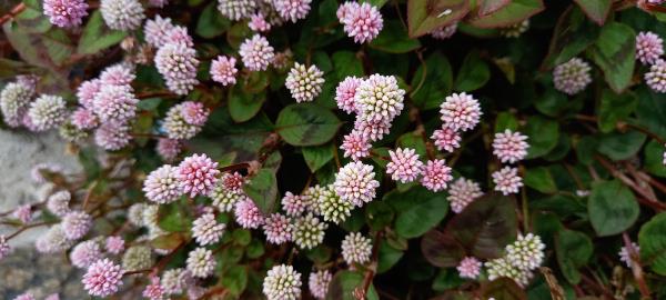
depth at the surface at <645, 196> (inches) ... 8.5
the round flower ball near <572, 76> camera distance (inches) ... 8.7
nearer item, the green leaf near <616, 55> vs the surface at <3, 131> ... green leaf near <616, 55>
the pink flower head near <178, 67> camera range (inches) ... 8.0
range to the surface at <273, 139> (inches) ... 8.2
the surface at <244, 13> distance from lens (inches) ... 8.3
